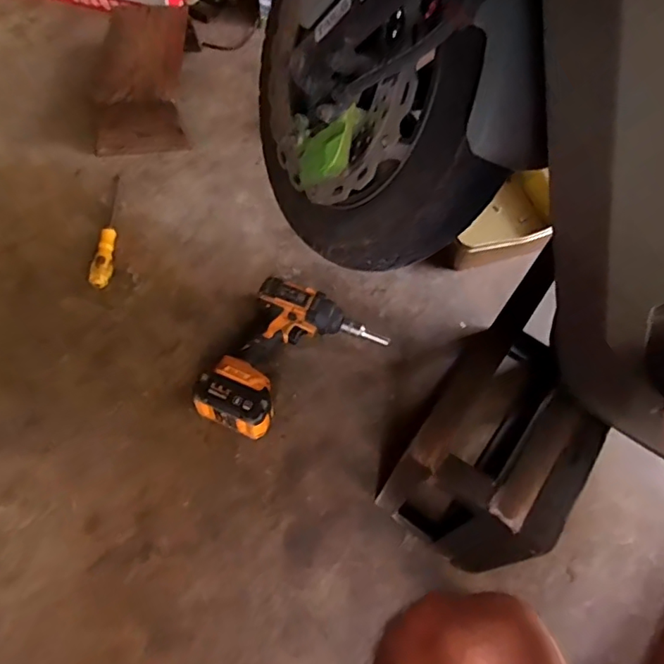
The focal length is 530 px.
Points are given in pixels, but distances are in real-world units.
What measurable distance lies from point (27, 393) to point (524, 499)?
71.0cm

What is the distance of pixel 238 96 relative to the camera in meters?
1.16

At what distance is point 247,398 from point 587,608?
529 mm

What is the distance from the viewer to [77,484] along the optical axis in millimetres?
727

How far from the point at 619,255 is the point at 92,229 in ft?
2.87

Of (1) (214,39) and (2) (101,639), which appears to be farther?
(1) (214,39)

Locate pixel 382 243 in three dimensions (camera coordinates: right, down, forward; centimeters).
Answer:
(5.0, -8.8, 53.2)

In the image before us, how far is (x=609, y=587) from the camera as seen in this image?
28.43 inches

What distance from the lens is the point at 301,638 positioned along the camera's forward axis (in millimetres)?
656

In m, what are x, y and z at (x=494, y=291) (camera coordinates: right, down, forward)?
(0.275, -0.069, 0.914)

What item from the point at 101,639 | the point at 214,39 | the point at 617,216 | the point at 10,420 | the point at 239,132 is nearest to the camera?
the point at 617,216

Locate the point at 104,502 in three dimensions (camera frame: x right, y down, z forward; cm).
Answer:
(-31.9, 23.9, 72.4)

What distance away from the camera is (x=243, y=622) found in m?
0.67

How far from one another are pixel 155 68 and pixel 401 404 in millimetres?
711

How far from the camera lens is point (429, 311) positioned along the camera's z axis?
0.87 m

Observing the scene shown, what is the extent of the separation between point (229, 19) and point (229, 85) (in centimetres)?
19.7

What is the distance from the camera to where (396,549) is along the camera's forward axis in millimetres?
707

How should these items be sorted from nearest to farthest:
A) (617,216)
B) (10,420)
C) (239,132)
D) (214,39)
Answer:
1. (617,216)
2. (10,420)
3. (239,132)
4. (214,39)

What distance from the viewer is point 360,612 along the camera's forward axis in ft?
2.21

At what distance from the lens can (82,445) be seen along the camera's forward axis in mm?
756

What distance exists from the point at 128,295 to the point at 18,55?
798 millimetres

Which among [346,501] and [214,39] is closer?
[346,501]

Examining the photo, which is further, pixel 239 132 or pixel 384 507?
pixel 239 132
